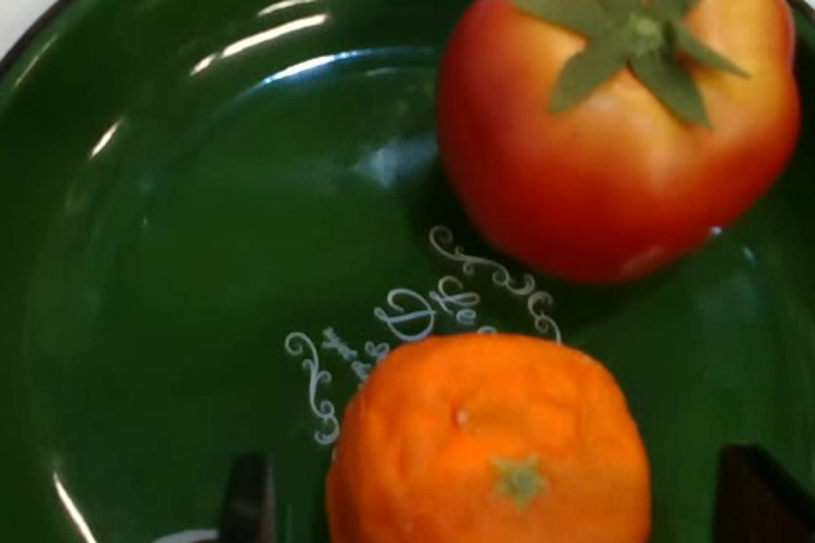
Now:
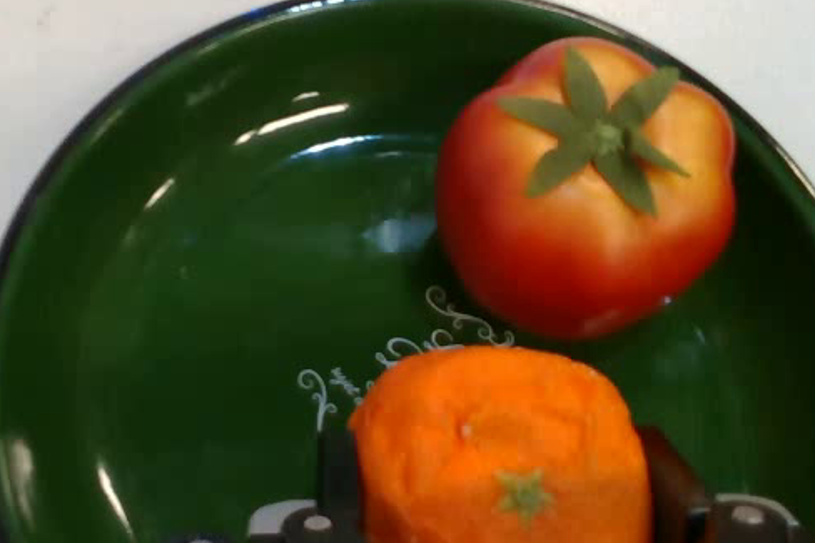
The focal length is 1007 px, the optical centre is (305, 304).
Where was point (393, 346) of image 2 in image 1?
[394, 299]
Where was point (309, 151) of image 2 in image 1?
[285, 73]
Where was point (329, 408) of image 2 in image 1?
[323, 376]
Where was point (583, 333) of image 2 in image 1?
[620, 274]
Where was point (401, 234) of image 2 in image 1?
[398, 166]
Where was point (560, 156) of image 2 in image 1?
[588, 60]
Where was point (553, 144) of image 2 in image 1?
[580, 46]
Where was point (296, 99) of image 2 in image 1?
[266, 11]
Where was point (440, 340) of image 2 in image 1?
[448, 288]
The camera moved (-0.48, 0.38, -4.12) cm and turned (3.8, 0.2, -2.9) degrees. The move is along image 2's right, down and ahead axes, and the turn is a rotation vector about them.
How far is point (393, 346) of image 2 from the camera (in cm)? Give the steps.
Same point in image 1: (394, 299)
Lens distortion: small
Without the rotation = (394, 299) rotated by (-3.8, -0.2, 2.9) degrees = (389, 370)
Parallax in y = 370 - 346 = 24 px
Pixels from centre = 370 - 304 = 66 px
Depth = (focal length * move down - pixels from centre * move ahead) / parallax = (1007 * 0.38 - 66 * (-4.12)) / 24 = (382.66 - (-271.92)) / 24 = 654.58 / 24 = 27.3 cm
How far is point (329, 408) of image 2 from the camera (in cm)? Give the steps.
Same point in image 1: (323, 376)
Lens distortion: small
Without the rotation = (323, 376) rotated by (-3.8, -0.2, 2.9) degrees = (314, 444)
Parallax in y = 444 - 408 = 36 px
Pixels from centre = 444 - 304 = 140 px
Depth = (focal length * move down - pixels from centre * move ahead) / parallax = (1007 * 0.38 - 140 * (-4.12)) / 36 = (382.66 - (-576.8)) / 36 = 959.46 / 36 = 26.7 cm
